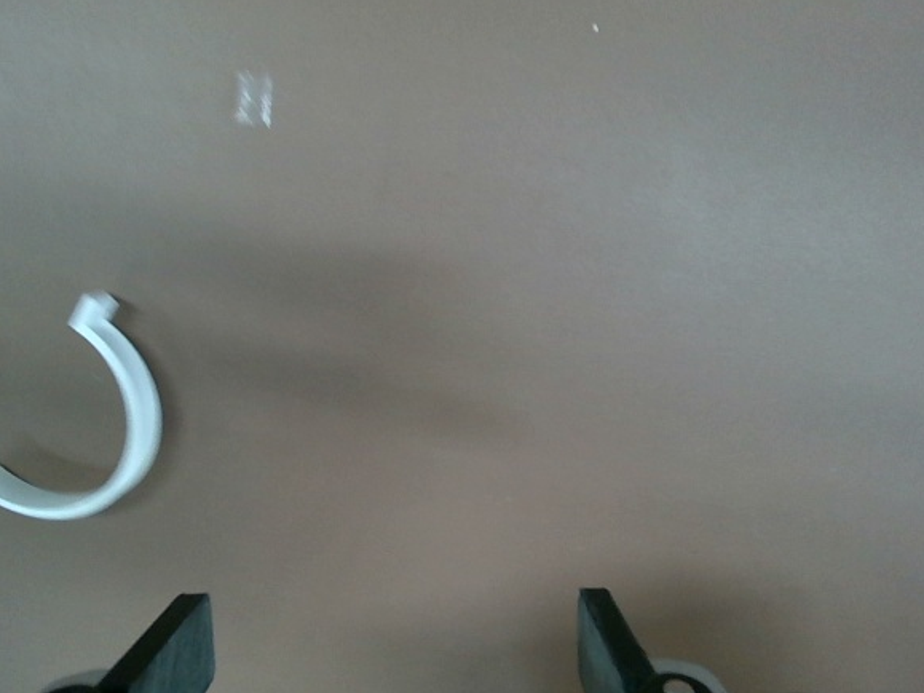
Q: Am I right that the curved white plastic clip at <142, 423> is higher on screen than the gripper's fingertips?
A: yes
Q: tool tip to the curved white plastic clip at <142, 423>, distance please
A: around 33.7 cm
